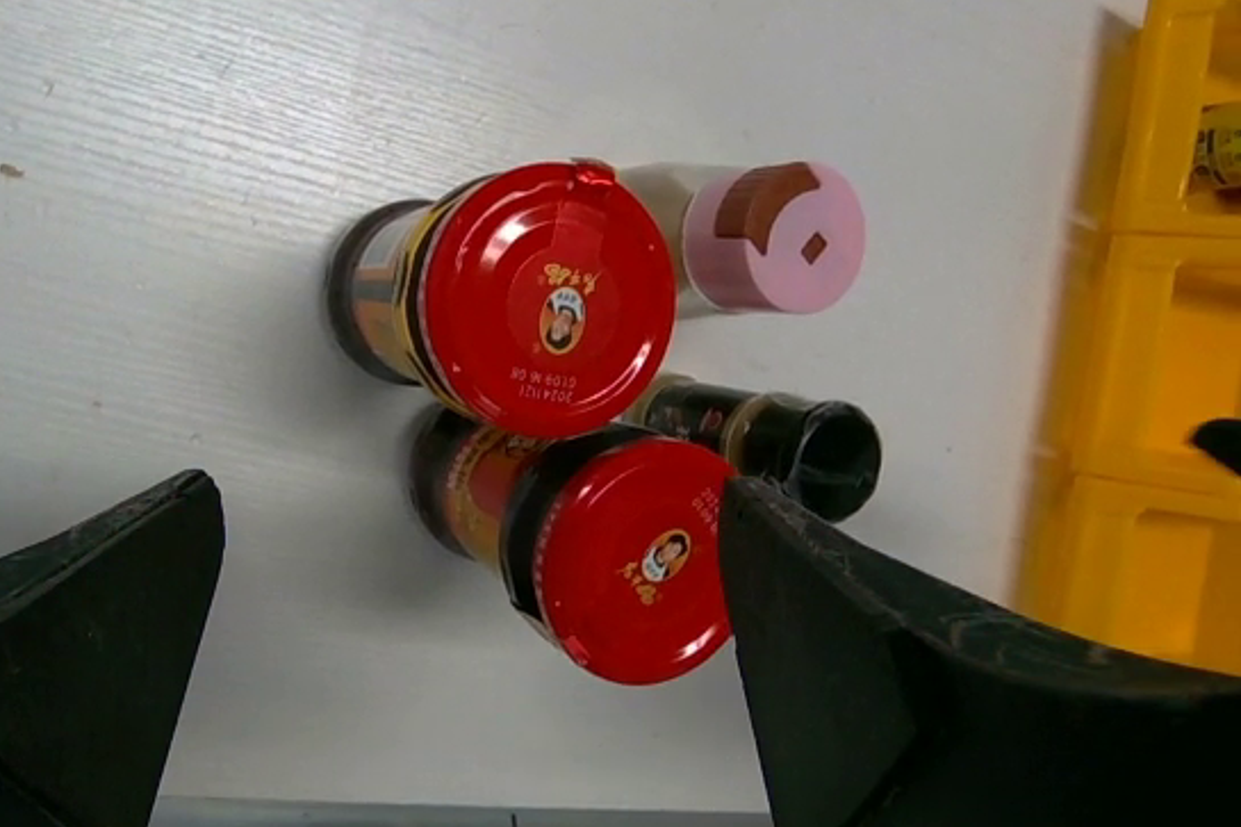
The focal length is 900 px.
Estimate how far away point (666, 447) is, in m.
0.230
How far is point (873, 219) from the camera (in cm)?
41.3
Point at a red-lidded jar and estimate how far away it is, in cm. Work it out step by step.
Pixel: (518, 295)
Edge pixels: (469, 184), (542, 436)
Apparent size = √((542 - 469)² + (436 - 184)²) = 262 px
Physical size ≈ 6.1 cm
Distance from the camera = focal length · physical size / apparent size = 900 · 6.1 / 262 = 21.0 cm
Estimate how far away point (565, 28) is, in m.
0.346
